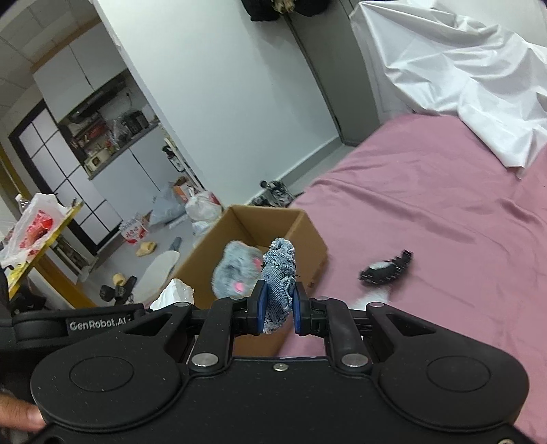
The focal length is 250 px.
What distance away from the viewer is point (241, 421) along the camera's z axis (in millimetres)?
37

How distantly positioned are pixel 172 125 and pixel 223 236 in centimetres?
100.5

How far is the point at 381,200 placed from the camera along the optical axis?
371 millimetres

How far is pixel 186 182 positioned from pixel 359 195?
5.125 ft

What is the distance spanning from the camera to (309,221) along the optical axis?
30.8 centimetres

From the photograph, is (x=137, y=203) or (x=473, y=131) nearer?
(x=473, y=131)

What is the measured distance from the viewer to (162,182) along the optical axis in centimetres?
224.2

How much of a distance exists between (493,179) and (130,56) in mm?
1427

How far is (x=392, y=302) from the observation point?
0.253m

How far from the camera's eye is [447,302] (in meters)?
0.215

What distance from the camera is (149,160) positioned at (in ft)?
6.932

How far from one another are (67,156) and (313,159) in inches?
100.84

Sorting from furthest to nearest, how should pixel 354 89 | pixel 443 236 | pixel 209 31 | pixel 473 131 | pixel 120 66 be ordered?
pixel 120 66 > pixel 354 89 > pixel 209 31 > pixel 473 131 > pixel 443 236

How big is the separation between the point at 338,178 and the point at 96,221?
2.911 m

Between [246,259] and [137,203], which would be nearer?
[246,259]

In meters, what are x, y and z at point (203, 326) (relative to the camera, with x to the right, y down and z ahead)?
(-0.024, 0.031, 0.073)

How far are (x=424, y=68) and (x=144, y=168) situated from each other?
2.318m

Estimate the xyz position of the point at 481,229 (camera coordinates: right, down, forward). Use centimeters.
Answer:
(25.1, 0.6, 24.6)

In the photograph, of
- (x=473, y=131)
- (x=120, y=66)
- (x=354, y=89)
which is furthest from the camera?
(x=120, y=66)

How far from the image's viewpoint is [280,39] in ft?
3.961

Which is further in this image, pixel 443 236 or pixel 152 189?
pixel 152 189

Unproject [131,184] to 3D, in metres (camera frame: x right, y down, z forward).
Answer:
(-1.414, -0.381, 2.095)

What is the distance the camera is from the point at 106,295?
4.756 ft
